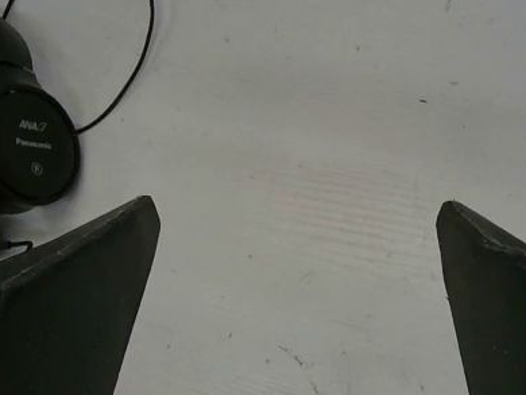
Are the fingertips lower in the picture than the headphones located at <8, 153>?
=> Yes.
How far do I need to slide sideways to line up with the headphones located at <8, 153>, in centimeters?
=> 15.2 centimeters left.
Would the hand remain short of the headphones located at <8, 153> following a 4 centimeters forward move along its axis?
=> Yes.
